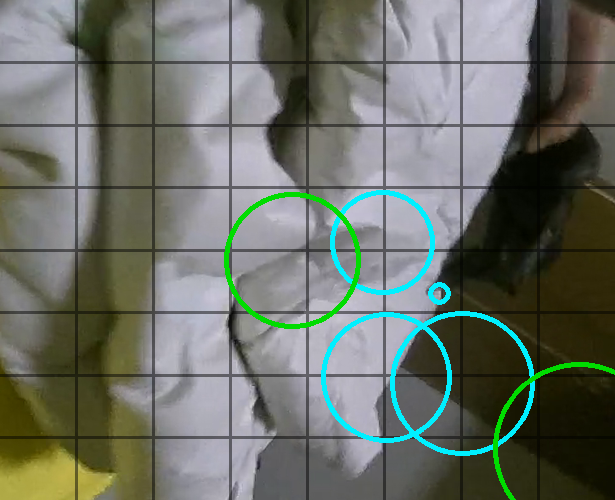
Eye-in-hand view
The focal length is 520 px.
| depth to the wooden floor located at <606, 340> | 4.2 ft |
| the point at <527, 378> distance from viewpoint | 5.2 ft |
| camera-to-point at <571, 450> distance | 5.5 ft |
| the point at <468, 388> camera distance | 6.0 ft |
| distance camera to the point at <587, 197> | 3.5 ft |
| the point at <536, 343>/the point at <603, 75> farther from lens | the point at <536, 343> |
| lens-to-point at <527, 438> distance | 5.9 ft |
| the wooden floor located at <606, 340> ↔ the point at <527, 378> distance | 1.2 ft |
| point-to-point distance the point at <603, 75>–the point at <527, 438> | 4.6 ft |
